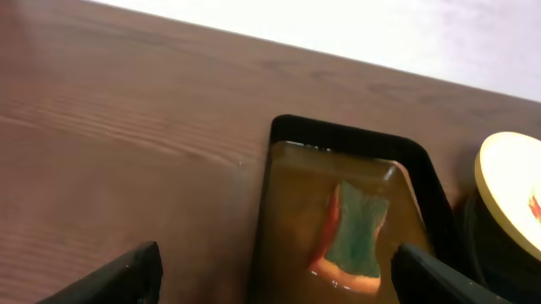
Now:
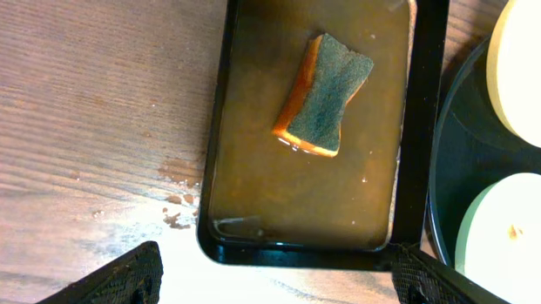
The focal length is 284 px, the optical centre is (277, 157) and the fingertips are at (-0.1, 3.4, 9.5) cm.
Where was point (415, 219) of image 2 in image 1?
out of view
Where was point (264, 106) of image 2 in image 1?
[297, 248]
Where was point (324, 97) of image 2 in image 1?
[354, 228]
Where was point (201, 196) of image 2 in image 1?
out of view
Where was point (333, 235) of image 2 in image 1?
out of view
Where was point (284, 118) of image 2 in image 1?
[319, 249]
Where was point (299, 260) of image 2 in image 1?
out of view
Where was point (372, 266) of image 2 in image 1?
out of view
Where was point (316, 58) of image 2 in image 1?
[339, 199]
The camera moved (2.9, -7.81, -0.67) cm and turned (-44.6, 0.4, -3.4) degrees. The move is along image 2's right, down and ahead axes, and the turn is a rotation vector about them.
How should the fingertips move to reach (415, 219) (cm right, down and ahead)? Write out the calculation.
Same point in image 1: out of view, so can't triangulate
Estimated depth: about 24.9 cm
Right of the camera = (x - centre x) * depth / focal length = (415 - 277) * 24.9 / 284 = 12.1 cm
Down from the camera = (y - centre y) * depth / focal length = (219 - 157) * 24.9 / 284 = 5.4 cm
From the fingertips = (right, down, depth) - fingertips = (12.1, 5.4, 24.9) - (-0.1, 3.4, 9.5) = (12.2, 2.0, 15.4) cm
Between the fingers? no
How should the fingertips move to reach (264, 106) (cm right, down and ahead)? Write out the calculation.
Same point in image 1: (297, 248)
Lens distortion: small
Corrected for the turn = (297, 248) rotated by (44.6, -0.4, 3.4) degrees = (298, 15)
Disparity in y = 15 - 106 = -91 px
Pixels from centre = 15 - 157 = -142 px
Depth = (focal length * move down - pixels from centre * move ahead) / disparity = (284 * (-7.81) - (-142) * (-0.67)) / (-91) = (-2218.04 - 95.14) / (-91) = -2313.18 / (-91) = 25.4 cm
Right of the camera = (x - centre x) * depth / focal length = (264 - 277) * 25.4 / 284 = -1.2 cm
Down from the camera = (y - centre y) * depth / focal length = (106 - 157) * 25.4 / 284 = -4.6 cm
From the fingertips = (right, down, depth) - fingertips = (-1.2, -4.6, 25.4) - (-0.1, 3.4, 9.5) = (-1.1, -8.0, 15.9) cm
Between the fingers? no
